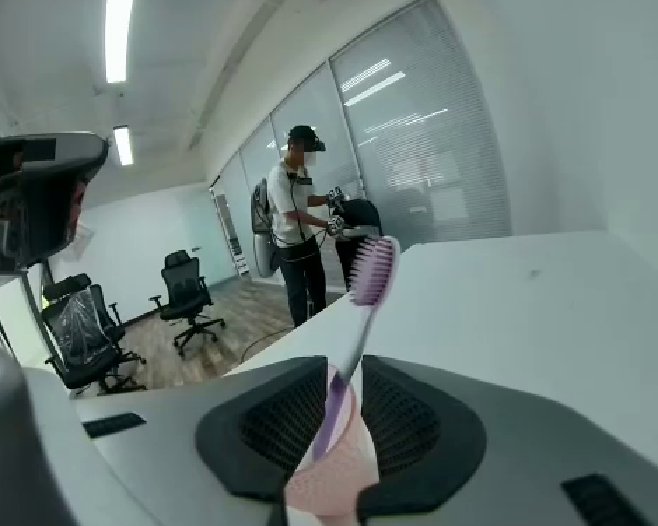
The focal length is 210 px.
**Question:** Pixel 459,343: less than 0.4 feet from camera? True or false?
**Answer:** false

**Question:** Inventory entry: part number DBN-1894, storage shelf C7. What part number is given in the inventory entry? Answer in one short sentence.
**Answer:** The part number is DBN-1894.

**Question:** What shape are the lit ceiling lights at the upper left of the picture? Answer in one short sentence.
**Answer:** The ceiling lights are long, narrow rectangles.

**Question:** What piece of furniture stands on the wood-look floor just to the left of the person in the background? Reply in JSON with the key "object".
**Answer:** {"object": "black office chair"}

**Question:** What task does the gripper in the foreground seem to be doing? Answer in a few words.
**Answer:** Handling a toothbrush in a cup

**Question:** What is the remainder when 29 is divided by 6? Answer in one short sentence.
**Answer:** The remainder is 5.

